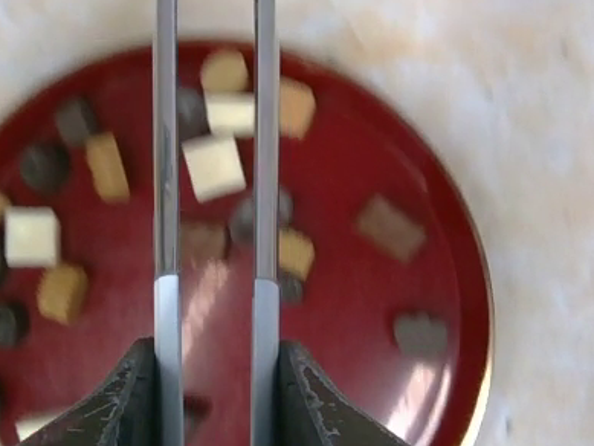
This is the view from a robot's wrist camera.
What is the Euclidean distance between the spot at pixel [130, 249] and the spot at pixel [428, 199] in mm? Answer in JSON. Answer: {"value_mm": 165}
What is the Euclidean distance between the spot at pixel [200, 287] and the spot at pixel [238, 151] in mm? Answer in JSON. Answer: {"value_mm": 76}
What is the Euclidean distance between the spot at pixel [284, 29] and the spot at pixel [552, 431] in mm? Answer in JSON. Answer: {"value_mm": 264}
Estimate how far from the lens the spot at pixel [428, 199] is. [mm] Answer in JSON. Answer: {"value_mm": 363}
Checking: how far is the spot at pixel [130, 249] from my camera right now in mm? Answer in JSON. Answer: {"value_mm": 361}
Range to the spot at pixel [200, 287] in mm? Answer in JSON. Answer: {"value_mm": 358}
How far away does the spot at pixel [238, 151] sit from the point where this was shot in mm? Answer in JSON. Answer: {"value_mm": 353}
